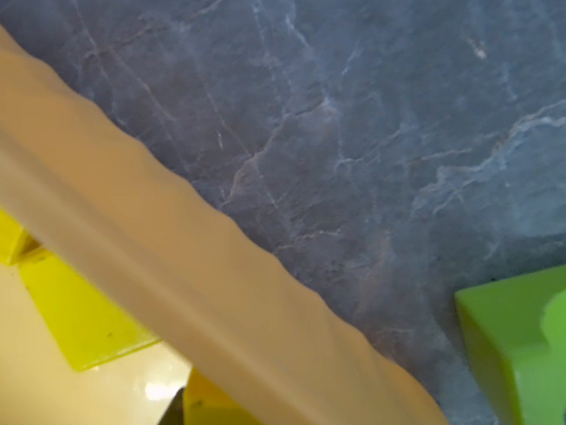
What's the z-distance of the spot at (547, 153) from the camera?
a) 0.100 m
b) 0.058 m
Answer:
a
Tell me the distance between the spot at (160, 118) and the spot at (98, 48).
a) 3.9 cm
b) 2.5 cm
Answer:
b
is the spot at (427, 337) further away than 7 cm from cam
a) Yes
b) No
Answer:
a
